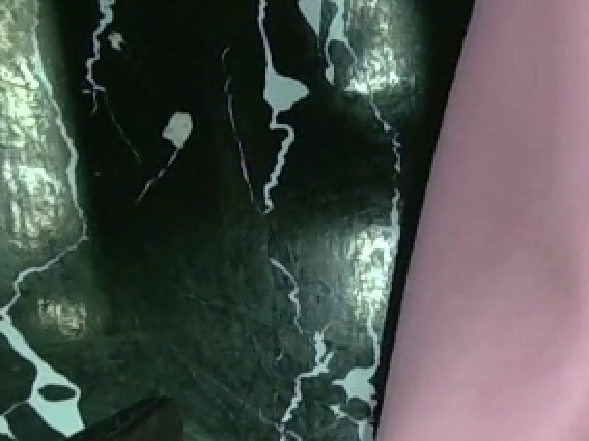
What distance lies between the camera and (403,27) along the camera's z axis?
0.155m

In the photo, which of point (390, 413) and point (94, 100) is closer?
point (94, 100)

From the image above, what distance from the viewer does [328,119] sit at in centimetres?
16.1

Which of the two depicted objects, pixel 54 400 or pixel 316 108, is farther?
pixel 54 400

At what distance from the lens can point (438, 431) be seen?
0.182 meters

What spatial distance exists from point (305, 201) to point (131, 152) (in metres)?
0.034

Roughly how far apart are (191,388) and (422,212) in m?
0.065

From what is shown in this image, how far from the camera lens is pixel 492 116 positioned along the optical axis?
6.00 inches

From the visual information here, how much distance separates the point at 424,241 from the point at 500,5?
4.8 centimetres

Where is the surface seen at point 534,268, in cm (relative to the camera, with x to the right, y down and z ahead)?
(5.1, 1.0, 16.7)

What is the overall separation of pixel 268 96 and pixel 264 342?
5.5 cm

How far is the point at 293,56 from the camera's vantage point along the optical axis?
15.6 cm

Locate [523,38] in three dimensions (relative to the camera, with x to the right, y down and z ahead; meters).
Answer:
(0.042, -0.033, 0.147)

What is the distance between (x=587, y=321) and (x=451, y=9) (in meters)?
0.073

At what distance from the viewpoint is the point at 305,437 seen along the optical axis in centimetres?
19.2

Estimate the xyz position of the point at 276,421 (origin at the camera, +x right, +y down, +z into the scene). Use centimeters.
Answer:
(-0.4, 4.7, 18.9)

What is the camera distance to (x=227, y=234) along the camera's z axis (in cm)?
17.0

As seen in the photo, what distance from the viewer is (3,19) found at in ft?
0.496

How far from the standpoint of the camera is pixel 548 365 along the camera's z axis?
0.577 ft

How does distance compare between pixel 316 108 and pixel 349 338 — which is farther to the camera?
pixel 349 338

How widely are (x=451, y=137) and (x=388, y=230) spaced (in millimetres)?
26
